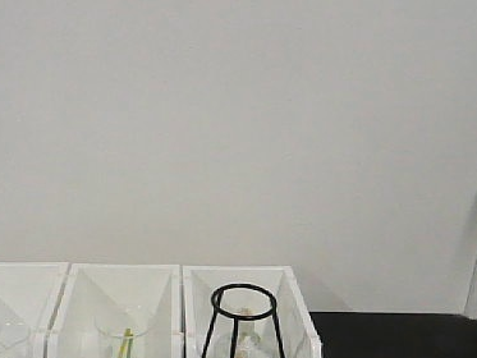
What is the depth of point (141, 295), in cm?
90.1
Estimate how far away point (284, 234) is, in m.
0.935
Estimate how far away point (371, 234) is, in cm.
93.7
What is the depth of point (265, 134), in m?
0.873
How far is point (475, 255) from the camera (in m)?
0.942
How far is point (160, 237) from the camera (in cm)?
94.4
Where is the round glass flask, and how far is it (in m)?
(253, 339), 0.814 m
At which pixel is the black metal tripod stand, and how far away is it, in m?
(253, 285), 0.883 m
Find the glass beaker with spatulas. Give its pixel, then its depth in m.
(123, 356), 0.816 m
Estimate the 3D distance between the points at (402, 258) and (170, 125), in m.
0.406
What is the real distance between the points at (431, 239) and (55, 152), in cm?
56.9
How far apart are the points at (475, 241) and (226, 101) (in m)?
0.429
